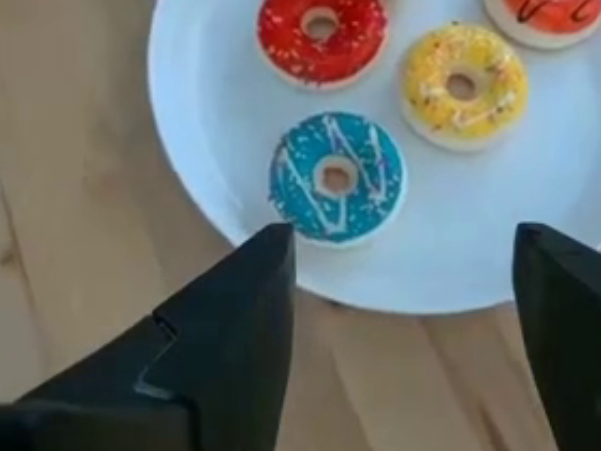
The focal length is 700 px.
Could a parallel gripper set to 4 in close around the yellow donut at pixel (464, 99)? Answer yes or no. yes
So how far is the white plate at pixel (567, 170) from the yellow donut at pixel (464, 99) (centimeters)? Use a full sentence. The estimated distance from the yellow donut at pixel (464, 99) to the white plate at pixel (567, 170) is 4.8 cm.
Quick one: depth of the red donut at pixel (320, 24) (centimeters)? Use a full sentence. The red donut at pixel (320, 24) lies at roughly 27.6 cm from the camera.
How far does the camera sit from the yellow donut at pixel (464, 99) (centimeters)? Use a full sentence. In this image, the depth of the yellow donut at pixel (464, 99) is roughly 26.9 cm.
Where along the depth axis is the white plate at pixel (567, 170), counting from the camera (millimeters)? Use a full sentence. The distance between the lens and the white plate at pixel (567, 170) is 267 mm.
